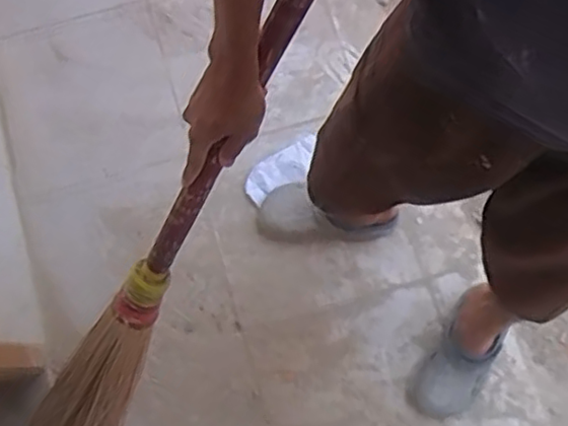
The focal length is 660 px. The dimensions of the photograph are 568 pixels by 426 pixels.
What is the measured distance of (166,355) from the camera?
136.6cm

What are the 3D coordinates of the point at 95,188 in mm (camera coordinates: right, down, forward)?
(-419, -56, 1418)

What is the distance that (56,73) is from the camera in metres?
1.47

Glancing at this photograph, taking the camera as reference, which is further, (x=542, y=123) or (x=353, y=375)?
(x=353, y=375)

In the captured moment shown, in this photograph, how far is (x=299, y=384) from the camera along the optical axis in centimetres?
141.5

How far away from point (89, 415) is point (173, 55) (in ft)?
2.69

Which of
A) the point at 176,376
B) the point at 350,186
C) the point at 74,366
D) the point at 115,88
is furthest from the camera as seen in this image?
the point at 115,88

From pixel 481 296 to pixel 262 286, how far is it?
43.0cm

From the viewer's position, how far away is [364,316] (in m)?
1.46

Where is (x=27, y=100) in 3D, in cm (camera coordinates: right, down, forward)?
(-58.0, -25.5, 141.7)

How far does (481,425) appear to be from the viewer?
56.73 inches

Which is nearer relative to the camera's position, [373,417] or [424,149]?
[424,149]

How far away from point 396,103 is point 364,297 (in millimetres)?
850

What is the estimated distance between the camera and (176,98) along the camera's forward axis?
148.1cm

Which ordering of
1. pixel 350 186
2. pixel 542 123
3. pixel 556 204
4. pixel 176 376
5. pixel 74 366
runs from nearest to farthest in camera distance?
pixel 542 123
pixel 556 204
pixel 350 186
pixel 74 366
pixel 176 376

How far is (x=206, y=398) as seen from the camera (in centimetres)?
137.0

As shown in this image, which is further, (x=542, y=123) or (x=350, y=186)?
(x=350, y=186)

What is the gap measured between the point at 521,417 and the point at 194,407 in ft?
2.19

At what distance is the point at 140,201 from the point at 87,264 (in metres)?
0.18

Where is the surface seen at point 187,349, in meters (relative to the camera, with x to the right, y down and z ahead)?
(-0.209, 0.288, 1.390)

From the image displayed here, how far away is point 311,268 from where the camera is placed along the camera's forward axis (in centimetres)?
145.7

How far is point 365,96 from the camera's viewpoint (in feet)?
2.30

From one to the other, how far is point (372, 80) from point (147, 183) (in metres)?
0.83
